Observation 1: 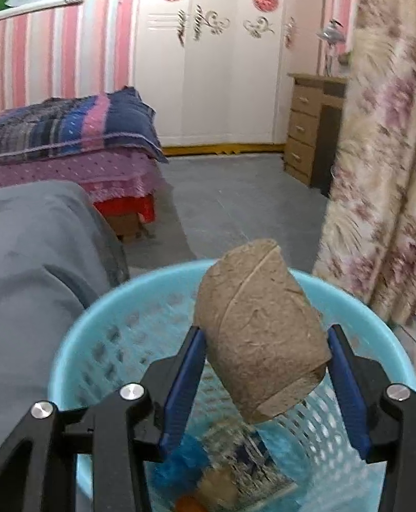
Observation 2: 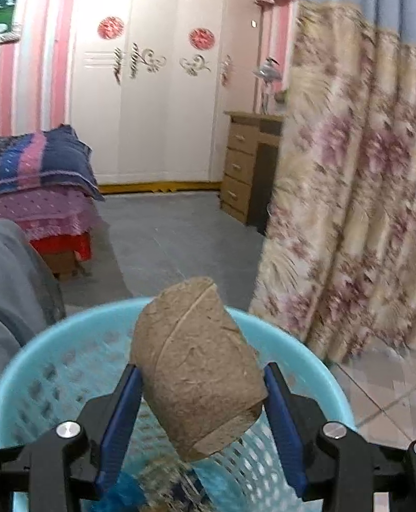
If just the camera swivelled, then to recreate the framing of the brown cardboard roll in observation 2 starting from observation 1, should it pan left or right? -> right
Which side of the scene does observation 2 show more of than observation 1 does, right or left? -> right
